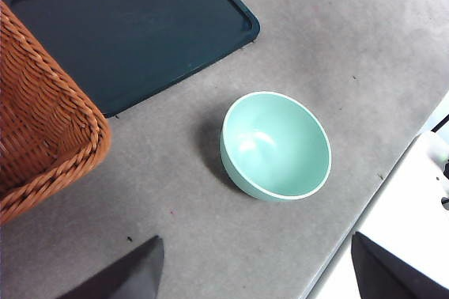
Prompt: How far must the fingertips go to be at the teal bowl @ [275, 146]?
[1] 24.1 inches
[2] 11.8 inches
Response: 2

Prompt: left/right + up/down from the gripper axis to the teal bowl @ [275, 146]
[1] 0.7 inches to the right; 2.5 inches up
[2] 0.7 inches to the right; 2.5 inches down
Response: 2

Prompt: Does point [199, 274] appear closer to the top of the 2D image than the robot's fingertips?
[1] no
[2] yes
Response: 1

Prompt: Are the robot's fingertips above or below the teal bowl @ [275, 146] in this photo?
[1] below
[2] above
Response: 1

